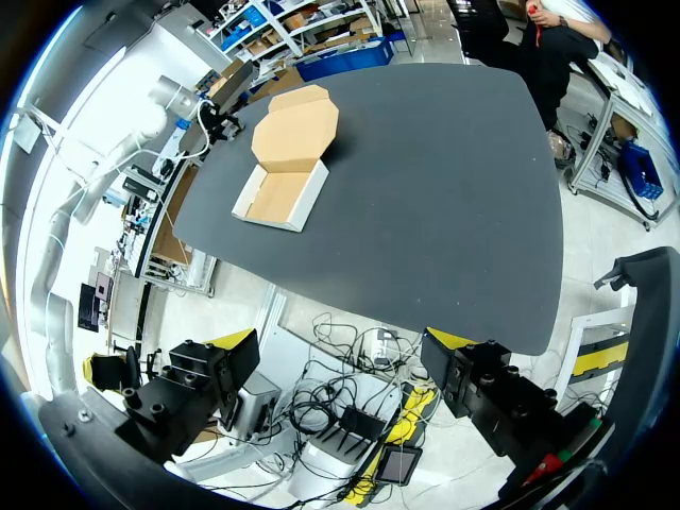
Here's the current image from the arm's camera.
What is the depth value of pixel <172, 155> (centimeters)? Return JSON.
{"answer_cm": 181.7}
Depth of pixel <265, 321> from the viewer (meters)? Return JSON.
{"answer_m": 1.296}
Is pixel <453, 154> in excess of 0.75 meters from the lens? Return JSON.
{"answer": false}
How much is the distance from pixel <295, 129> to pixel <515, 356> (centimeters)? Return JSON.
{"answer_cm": 117.5}
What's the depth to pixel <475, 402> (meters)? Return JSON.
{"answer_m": 0.055}
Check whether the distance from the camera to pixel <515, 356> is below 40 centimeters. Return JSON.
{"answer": false}
